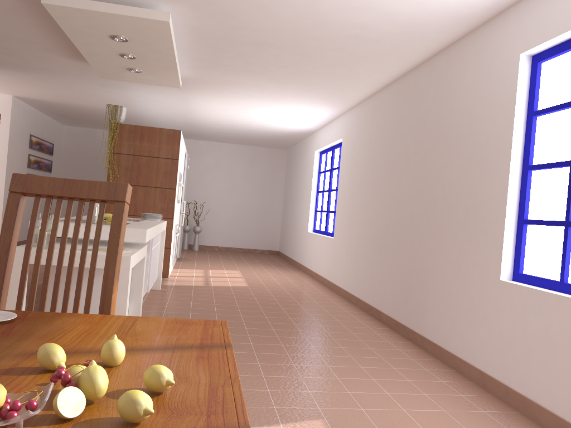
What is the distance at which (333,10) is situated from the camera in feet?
11.7

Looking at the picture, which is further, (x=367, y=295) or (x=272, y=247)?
(x=272, y=247)

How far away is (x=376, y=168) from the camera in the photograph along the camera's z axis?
18.2ft

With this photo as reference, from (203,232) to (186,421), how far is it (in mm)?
10902

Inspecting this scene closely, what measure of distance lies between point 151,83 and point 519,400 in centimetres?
478

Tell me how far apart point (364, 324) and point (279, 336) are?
1.12 meters

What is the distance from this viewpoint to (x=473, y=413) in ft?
8.97

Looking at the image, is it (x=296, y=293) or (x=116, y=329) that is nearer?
(x=116, y=329)

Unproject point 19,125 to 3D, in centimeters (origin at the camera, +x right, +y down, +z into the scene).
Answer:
(-446, -149, 830)

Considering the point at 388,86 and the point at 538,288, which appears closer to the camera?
the point at 538,288

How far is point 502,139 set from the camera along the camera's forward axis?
323 cm

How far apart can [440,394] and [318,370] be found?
0.77 m

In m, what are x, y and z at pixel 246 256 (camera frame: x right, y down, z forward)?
(-0.83, 0.92, 10.62)

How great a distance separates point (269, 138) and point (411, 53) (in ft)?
19.6

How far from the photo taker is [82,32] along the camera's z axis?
13.4ft

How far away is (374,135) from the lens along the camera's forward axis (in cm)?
569

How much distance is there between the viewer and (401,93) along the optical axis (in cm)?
501

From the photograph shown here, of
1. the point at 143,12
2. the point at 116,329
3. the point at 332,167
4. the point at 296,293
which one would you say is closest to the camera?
the point at 116,329

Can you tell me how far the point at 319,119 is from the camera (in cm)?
765

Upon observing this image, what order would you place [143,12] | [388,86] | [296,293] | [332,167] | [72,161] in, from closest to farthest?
[143,12]
[388,86]
[296,293]
[332,167]
[72,161]

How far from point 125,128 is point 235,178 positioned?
16.6 feet

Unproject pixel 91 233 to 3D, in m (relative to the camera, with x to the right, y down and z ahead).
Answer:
(-1.42, 0.14, 3.62)

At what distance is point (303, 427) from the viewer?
2.36 m
